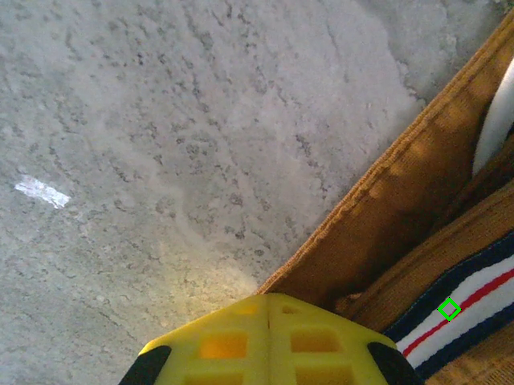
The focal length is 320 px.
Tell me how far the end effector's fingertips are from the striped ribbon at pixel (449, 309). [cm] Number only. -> 4.9
